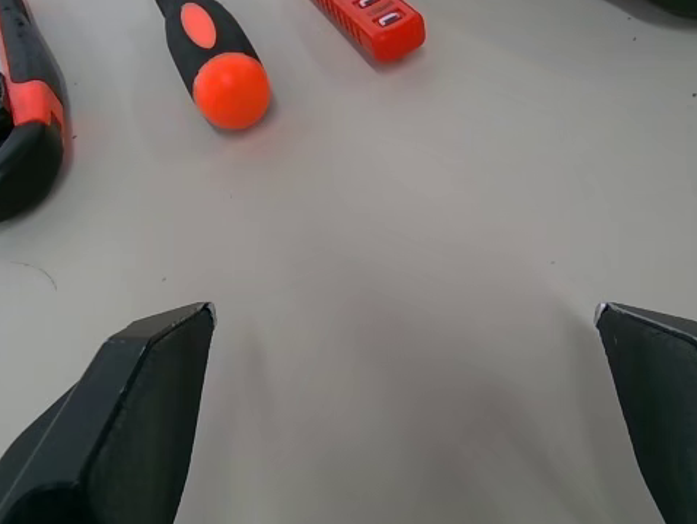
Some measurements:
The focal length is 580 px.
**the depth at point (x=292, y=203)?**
Around 15.1 centimeters.

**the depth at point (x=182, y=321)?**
Around 9.0 centimeters.

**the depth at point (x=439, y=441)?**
Around 10.7 centimeters.

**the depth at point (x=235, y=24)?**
Around 18.1 centimeters.

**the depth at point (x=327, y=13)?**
Around 19.4 centimeters.

